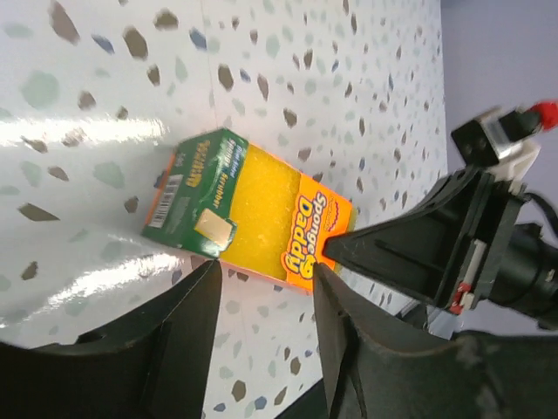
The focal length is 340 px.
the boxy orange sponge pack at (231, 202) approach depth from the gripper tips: 2 in
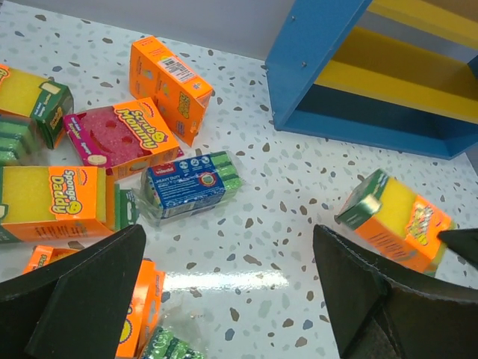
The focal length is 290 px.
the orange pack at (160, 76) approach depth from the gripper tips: 13 in
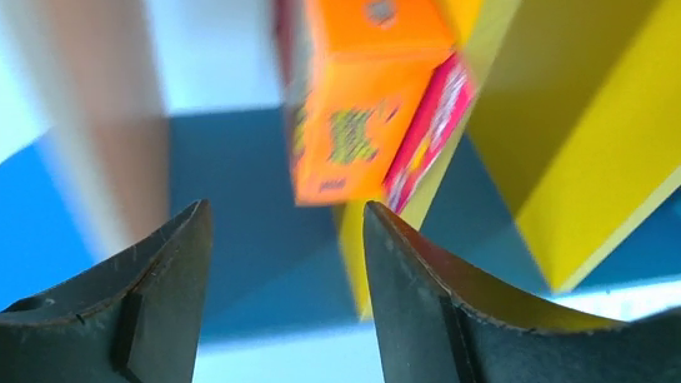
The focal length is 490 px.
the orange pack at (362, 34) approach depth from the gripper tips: 2 in
